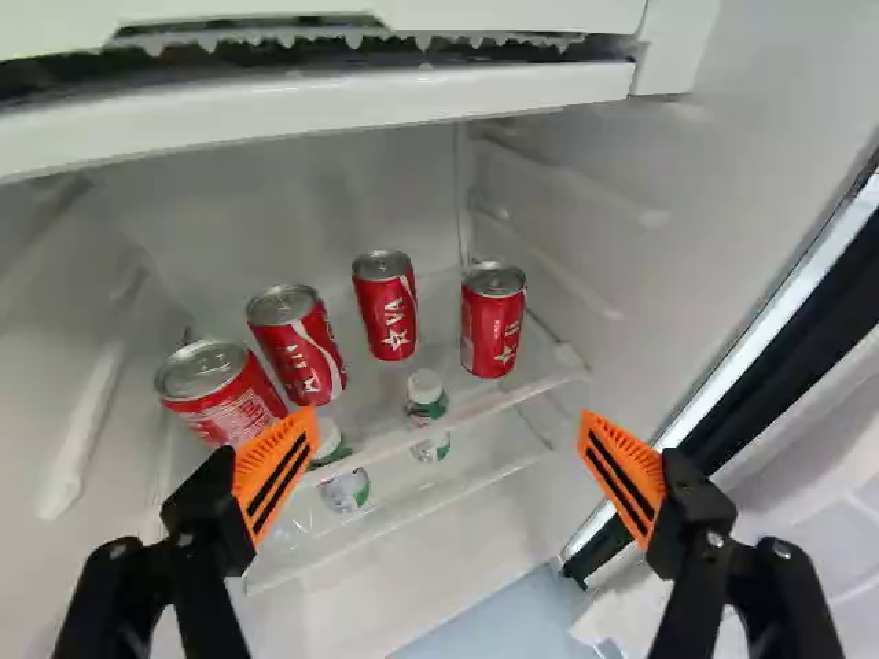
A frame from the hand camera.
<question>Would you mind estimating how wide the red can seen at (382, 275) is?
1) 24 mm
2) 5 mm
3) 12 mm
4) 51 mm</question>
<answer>4)</answer>
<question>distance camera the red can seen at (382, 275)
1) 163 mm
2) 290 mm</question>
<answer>2)</answer>
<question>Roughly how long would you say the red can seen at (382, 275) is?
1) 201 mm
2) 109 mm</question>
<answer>2)</answer>
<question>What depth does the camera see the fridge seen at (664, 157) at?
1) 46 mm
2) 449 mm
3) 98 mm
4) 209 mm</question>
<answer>4)</answer>
